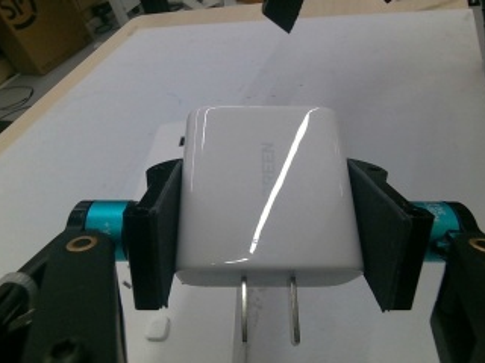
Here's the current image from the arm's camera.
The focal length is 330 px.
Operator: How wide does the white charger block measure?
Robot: 2.0 in
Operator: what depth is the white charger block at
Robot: 3.6 in
